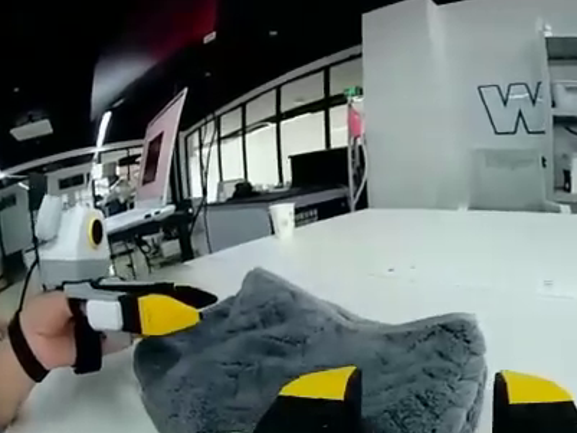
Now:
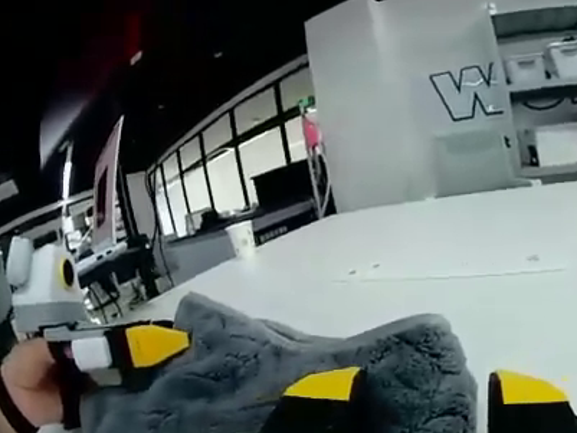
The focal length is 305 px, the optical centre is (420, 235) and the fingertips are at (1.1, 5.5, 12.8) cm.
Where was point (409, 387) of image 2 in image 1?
[447, 360]
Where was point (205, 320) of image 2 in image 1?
[275, 293]
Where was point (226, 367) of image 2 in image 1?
[297, 334]
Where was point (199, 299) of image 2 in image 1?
[267, 275]
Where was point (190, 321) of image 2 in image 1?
[257, 292]
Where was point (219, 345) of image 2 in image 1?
[290, 316]
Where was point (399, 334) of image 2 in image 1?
[442, 324]
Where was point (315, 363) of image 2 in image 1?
[373, 340]
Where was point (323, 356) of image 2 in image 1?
[378, 335]
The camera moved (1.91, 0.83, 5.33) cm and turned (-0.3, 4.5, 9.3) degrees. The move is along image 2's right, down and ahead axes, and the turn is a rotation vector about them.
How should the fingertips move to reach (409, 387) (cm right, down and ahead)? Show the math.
Same point in image 1: (447, 360)
Lens distortion: too large to triangulate
Depth: about 10.8 cm
Right of the camera: about -0.4 cm
Down from the camera: about 5.9 cm
From the fingertips = (right, down, depth) - fingertips = (-0.4, 5.9, 10.8) - (1.1, 5.5, 12.8) = (-1.5, 0.4, -2.0) cm
Is that point where the fingertips would close? yes
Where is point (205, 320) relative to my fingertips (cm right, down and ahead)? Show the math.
Same point in image 1: (275, 293)
Lens distortion: too large to triangulate
Depth: about 16.4 cm
Right of the camera: about -14.8 cm
Down from the camera: about 5.8 cm
From the fingertips = (right, down, depth) - fingertips = (-14.8, 5.8, 16.4) - (1.1, 5.5, 12.8) = (-15.9, 0.3, 3.6) cm
Is that point where the fingertips would close? no
